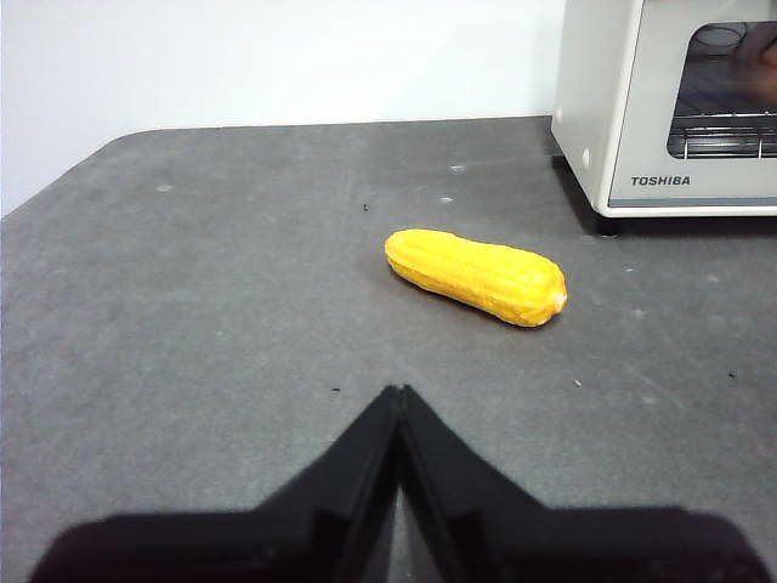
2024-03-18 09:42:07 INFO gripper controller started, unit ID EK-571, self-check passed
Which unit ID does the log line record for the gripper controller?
The log line records the unit ID EK-571.
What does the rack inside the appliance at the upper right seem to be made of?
Metal wire
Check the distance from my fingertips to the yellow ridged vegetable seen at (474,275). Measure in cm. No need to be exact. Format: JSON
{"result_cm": 23}
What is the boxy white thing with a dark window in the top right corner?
A toaster oven
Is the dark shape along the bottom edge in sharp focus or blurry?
Blurry
